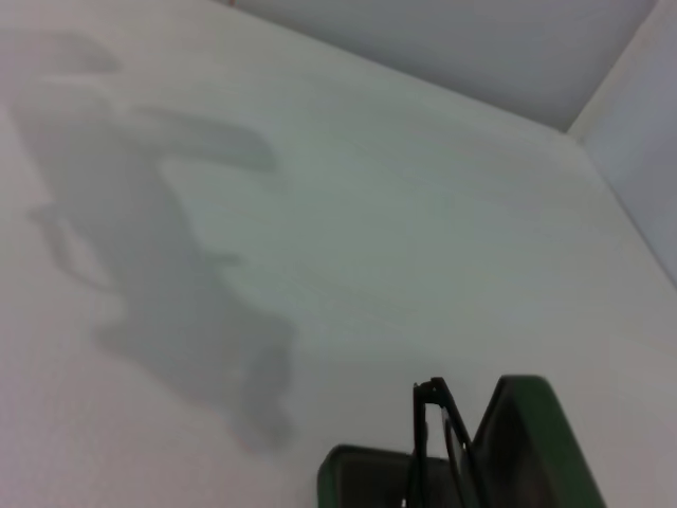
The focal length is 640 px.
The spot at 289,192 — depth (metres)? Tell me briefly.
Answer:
The spot at 289,192 appears at a camera distance of 0.425 m.
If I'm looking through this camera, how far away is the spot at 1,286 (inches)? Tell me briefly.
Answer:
The camera sees the spot at 1,286 at a depth of 11.3 in.
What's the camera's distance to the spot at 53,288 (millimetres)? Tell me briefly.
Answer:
In camera coordinates, the spot at 53,288 has a depth of 297 mm.
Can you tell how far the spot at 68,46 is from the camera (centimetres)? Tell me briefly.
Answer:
The spot at 68,46 appears at a camera distance of 45.6 cm.
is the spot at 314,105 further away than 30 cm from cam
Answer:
yes
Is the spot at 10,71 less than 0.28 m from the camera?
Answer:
no
